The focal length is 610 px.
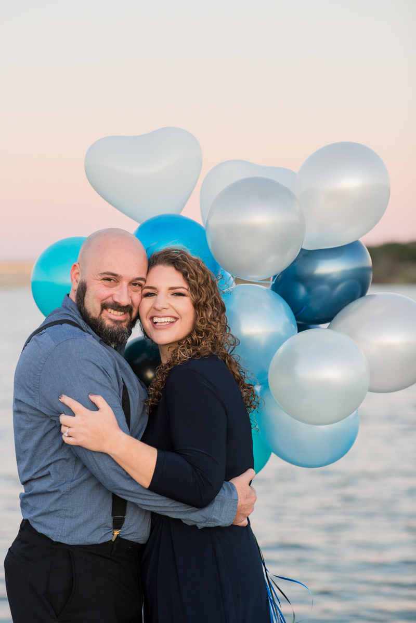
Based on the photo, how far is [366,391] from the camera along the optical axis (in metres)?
2.26

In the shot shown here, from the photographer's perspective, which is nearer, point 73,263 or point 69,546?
point 69,546

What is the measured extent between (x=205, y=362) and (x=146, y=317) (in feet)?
1.09

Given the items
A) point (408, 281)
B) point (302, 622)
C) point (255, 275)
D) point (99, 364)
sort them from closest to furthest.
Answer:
point (99, 364) → point (255, 275) → point (302, 622) → point (408, 281)

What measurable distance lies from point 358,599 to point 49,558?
3.19 m

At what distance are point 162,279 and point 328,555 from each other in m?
3.65

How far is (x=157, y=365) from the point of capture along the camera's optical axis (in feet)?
8.12

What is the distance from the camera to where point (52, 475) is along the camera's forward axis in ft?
6.49

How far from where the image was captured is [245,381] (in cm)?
241

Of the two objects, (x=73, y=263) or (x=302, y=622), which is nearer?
(x=73, y=263)

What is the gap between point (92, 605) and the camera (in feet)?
6.49

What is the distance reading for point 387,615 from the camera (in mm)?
4234

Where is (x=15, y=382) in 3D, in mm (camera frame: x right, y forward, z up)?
(-639, 2025, -236)

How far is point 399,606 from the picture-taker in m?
4.32

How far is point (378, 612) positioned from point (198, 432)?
10.4ft

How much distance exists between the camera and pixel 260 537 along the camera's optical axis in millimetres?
5219

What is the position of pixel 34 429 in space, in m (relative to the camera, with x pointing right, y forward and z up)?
(-0.57, 2.01, -0.39)

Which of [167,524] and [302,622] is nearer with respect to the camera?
[167,524]

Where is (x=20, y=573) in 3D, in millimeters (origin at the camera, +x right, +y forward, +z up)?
(-621, 2012, -868)

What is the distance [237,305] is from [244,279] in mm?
117

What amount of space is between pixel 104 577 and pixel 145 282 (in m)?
1.01

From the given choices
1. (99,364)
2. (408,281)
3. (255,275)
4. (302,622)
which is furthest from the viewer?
(408,281)

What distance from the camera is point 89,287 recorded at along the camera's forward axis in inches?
86.5
